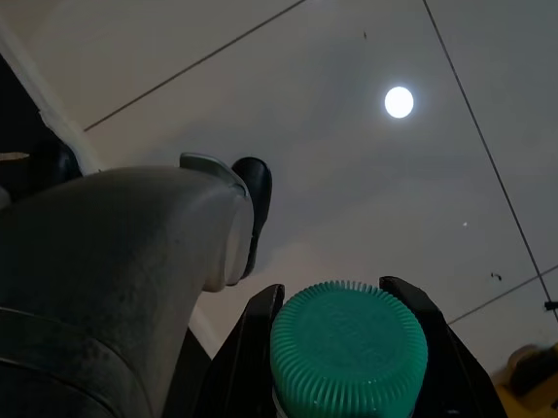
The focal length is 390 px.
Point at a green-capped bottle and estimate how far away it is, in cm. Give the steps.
Location: (347, 362)
Edge pixels: (271, 371), (425, 371)
Size in pixels = 425 - 271 = 154 px
Physical size ≈ 2.6 cm
Depth = focal length × physical size / size in pixels = 390 × 2.6 / 154 = 6.6 cm
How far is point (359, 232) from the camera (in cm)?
63.6
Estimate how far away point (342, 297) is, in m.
0.075
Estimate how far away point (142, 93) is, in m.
0.583
